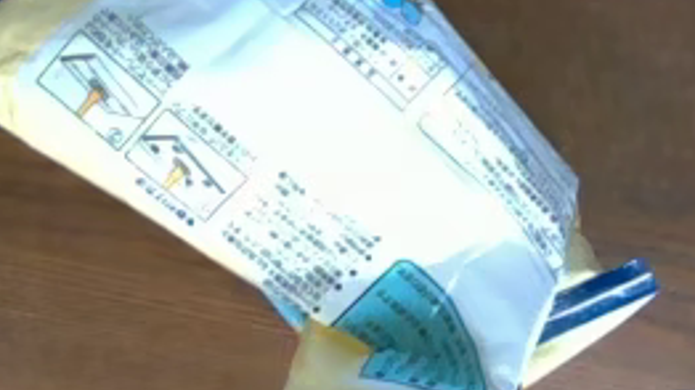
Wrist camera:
* **true distance the surface at (27, 356) to the surface at (640, 41) (mm):** 232
* **the surface at (521, 57) to the surface at (327, 202) dist (mm):** 91
* **the surface at (327, 202) vs the surface at (640, 41) nearer camera:** surface at (327, 202)
* **lens-to-surface at (27, 356) distance (mm):** 291
